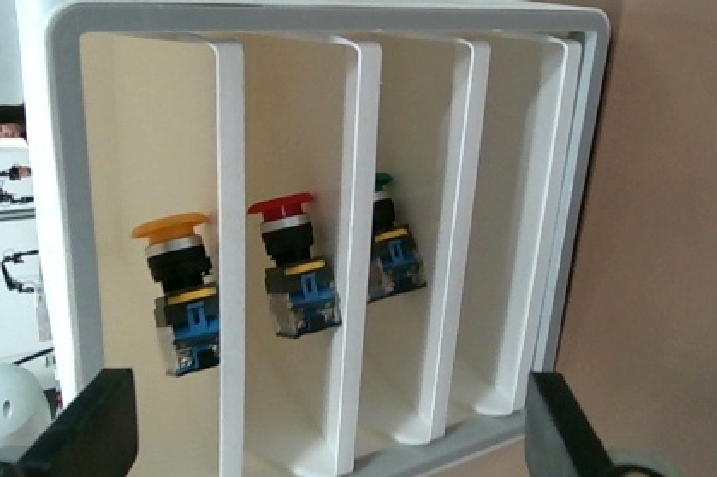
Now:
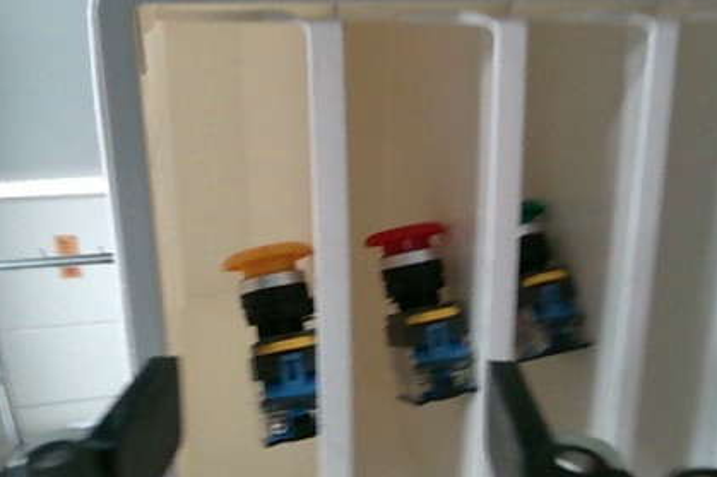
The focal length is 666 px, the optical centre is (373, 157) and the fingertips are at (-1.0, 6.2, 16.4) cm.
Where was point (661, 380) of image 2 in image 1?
[477, 311]
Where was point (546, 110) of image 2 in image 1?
[393, 100]
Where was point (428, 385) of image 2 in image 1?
[301, 322]
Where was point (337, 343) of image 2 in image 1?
[234, 293]
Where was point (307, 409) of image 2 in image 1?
[209, 345]
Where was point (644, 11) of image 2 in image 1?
[466, 37]
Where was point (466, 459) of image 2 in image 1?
[330, 376]
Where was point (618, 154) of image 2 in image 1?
[447, 140]
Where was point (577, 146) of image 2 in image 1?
[417, 131]
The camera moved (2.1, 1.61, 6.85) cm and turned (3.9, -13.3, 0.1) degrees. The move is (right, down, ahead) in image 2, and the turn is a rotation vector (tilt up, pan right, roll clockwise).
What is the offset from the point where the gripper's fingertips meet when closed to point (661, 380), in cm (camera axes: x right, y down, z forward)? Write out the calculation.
Match in image 1: (477, 311)
Lens distortion: small, but the shift is too small to rely on once the turn is undone
Estimated depth ≈ 36.0 cm
Right of the camera ≈ 15.7 cm
Down from the camera ≈ 12.2 cm
Offset = (right, down, depth) - fingertips = (15.7, 12.2, 36.0) - (-1.0, 6.2, 16.4) = (16.7, 6.0, 19.6) cm
Between the fingers? no
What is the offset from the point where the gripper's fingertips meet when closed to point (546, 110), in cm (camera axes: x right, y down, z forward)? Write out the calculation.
Match in image 1: (393, 100)
Lens distortion: small
Corrected for the turn = (393, 100) rotated by (-3.9, 13.3, -0.1) degrees = (551, 144)
Shift in y = 144 - 110 = 34 px
Pixels from centre = 144 - 157 = -13 px
Depth = (focal length * move down - pixels from centre * move ahead) / shift = (666 * 1.61 - (-13) * 6.85) / 34 = (1072.26 - (-89.05)) / 34 = 1161.31 / 34 = 34.2 cm
Right of the camera = (x - centre x) * depth / focal length = (546 - 373) * 34.2 / 666 = 8.9 cm
Down from the camera = (y - centre y) * depth / focal length = (110 - 157) * 34.2 / 666 = -2.4 cm
Offset = (right, down, depth) - fingertips = (8.9, -2.4, 34.2) - (-1.0, 6.2, 16.4) = (9.9, -8.6, 17.8) cm
Between the fingers? no
